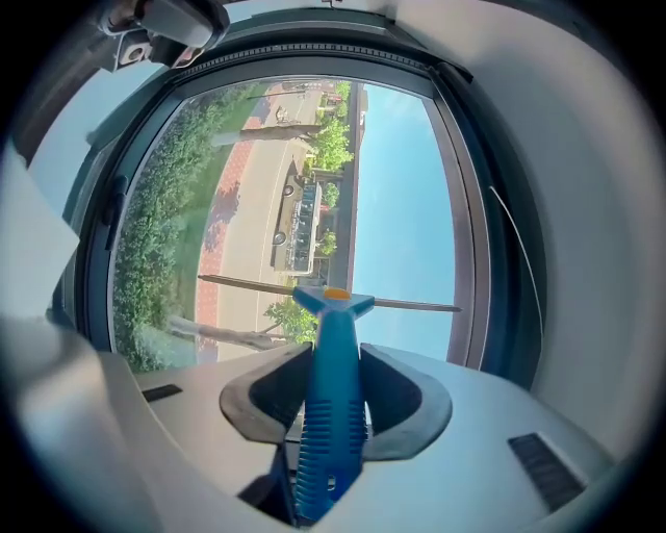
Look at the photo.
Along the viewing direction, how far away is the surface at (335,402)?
7cm
